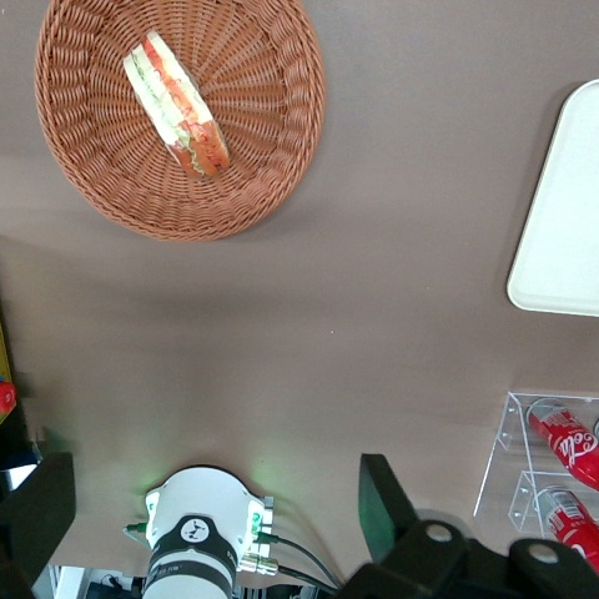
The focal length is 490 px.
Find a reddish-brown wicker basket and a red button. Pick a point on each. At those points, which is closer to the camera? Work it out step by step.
Reddish-brown wicker basket: at (104, 187), depth ≈ 54.6 cm
Red button: at (3, 397), depth ≈ 62.6 cm
Comparison: 54.6 < 62.6
Closer: reddish-brown wicker basket
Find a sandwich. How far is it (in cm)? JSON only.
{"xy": [177, 104], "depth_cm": 44.3}
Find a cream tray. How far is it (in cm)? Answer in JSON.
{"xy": [590, 200], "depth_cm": 55.7}
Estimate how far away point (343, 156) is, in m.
0.55
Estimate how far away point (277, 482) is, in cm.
75.7
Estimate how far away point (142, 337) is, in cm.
66.4
